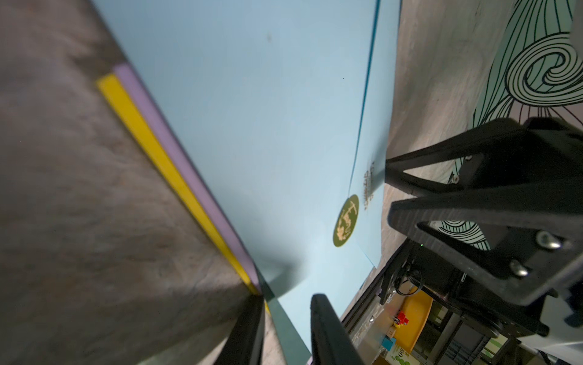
<question>distance from camera to the surface at (323, 317)? [centimeters] Return JSON.</question>
<answer>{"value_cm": 7.6}</answer>
<question>So which is further, the surface at (504, 312) or the surface at (514, 245)? Return JSON.</question>
<answer>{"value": "surface at (504, 312)"}</answer>
<question>farther from camera: the surface at (509, 242) or the surface at (505, 111)? Return JSON.</question>
<answer>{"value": "surface at (505, 111)"}</answer>
<question>Measure how far the surface at (509, 242) and the surface at (323, 317) are from each other. [centimeters] Return JSON.</question>
<answer>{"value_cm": 12.3}</answer>
<question>how far is it the surface at (348, 167) to the surface at (504, 312)
[centimeters] Return JSON.</question>
<answer>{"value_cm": 31.4}</answer>
<question>Calculate the distance from the surface at (514, 245) to the surface at (426, 237). [centimeters] Return JSON.</question>
<answer>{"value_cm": 4.2}</answer>
<question>What's the depth of the surface at (426, 237) in this frame? [centimeters] Return JSON.</question>
<answer>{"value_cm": 13.4}</answer>
